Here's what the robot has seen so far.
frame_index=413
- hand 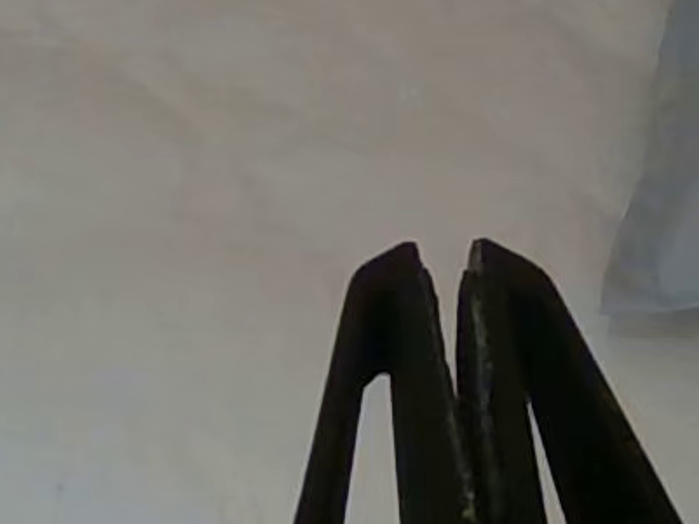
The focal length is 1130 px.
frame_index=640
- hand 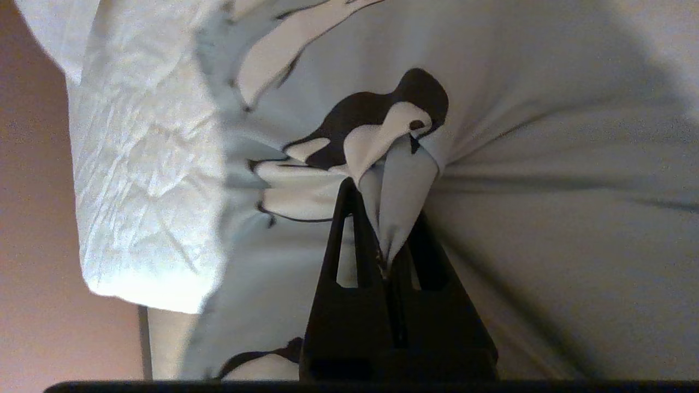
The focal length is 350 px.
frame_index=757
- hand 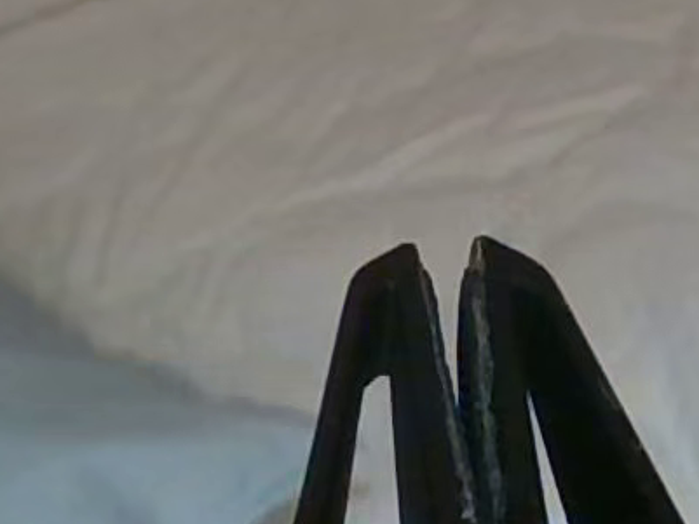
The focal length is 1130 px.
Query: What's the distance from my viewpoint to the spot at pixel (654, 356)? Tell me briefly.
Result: 647 millimetres.
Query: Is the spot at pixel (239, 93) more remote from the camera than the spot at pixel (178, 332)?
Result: Yep
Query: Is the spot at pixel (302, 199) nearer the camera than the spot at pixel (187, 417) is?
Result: Nope
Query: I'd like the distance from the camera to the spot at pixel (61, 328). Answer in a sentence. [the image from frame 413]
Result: I'd estimate 440 millimetres.
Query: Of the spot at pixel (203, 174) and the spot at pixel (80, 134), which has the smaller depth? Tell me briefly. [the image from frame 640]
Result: the spot at pixel (203, 174)
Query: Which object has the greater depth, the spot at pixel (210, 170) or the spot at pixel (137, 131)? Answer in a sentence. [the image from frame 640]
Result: It's the spot at pixel (137, 131).
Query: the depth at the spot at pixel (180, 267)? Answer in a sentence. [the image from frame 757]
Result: It's roughly 827 millimetres from the lens.
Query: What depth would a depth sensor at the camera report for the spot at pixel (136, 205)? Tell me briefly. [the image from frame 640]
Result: Somewhere near 687 millimetres.
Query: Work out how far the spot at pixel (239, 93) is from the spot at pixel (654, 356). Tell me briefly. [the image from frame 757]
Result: approx 498 millimetres
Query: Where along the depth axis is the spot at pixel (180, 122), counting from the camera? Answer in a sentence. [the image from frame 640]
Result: Its depth is about 593 millimetres.
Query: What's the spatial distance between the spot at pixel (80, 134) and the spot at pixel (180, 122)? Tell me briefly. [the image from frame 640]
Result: 353 millimetres
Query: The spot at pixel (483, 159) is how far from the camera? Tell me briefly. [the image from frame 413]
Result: 506 millimetres from the camera.
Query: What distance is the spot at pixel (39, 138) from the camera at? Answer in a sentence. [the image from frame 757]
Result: It's about 1025 millimetres away.
